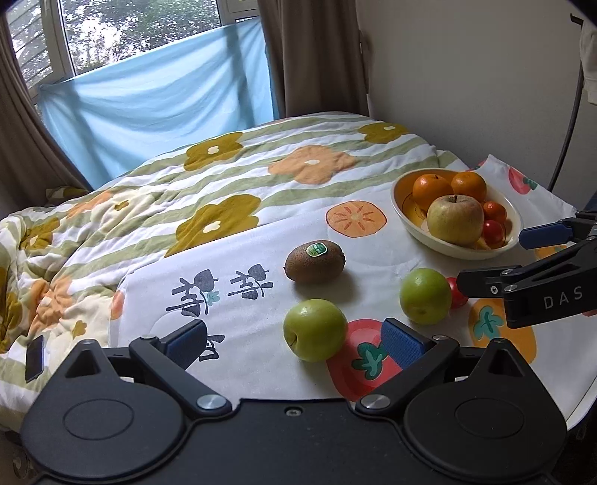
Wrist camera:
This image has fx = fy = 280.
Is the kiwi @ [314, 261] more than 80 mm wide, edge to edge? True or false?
False

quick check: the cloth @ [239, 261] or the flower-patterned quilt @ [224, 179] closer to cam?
The cloth is closer to the camera.

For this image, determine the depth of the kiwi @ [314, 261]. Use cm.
Roughly 28.5 cm.

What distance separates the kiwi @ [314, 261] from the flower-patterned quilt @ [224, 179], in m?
About 0.715 m.

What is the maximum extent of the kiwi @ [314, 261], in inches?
It's about 2.6 in long.

